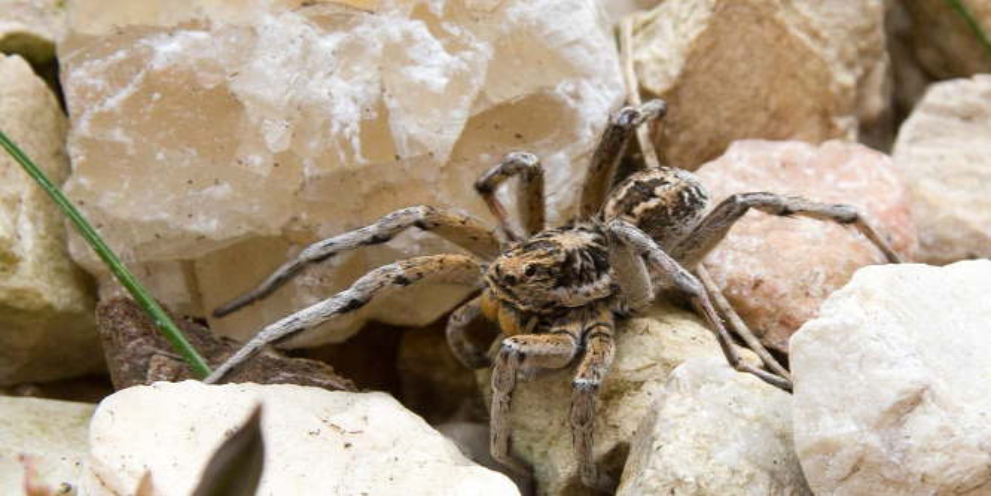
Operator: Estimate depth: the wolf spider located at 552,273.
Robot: 5.4 inches
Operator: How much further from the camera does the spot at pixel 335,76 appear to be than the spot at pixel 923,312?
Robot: 0.9 inches
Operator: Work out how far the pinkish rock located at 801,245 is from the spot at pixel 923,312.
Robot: 1.2 inches
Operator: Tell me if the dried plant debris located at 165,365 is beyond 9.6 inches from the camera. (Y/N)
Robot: N
